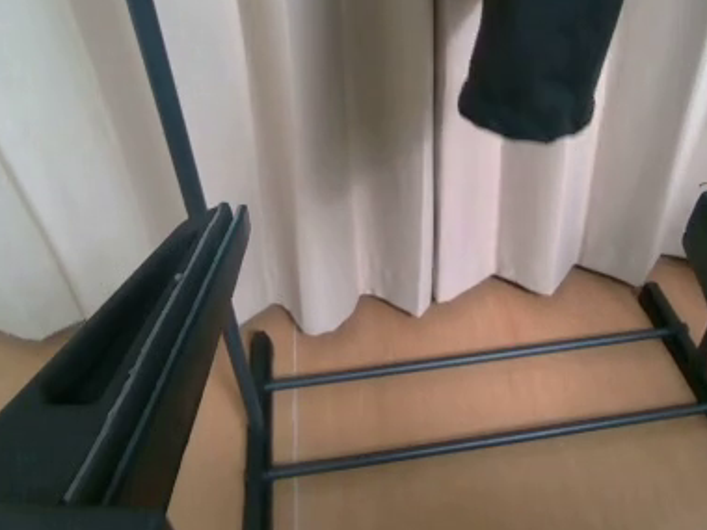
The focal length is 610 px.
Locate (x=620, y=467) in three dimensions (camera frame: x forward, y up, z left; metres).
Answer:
(0.923, -0.321, -0.422)

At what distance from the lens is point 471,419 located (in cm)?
102.3

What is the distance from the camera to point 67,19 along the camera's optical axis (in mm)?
855

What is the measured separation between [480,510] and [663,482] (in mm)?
289

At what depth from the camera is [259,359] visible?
3.750 feet

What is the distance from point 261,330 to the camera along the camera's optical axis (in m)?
1.22

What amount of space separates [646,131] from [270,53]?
646 mm

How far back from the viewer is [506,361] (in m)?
1.11

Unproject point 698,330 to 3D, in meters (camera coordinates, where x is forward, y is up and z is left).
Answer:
(1.121, -0.129, -0.675)

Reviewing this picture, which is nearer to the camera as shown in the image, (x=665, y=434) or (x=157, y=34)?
(x=157, y=34)

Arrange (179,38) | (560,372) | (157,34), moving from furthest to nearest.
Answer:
(560,372), (179,38), (157,34)

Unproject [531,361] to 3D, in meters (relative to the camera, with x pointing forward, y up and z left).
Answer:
(1.100, -0.180, -0.330)

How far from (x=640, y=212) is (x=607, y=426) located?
411 millimetres

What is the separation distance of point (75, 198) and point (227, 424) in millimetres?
451

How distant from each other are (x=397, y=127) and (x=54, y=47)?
49.6 cm

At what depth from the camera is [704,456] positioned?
0.92 meters

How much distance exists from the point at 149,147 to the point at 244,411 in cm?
46.6

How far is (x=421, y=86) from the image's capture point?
2.937 feet

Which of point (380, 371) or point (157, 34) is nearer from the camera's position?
point (157, 34)

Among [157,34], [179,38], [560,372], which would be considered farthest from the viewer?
[560,372]

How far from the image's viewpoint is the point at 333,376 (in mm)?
1109

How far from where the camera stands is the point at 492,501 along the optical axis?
0.91 m

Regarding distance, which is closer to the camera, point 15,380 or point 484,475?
point 484,475
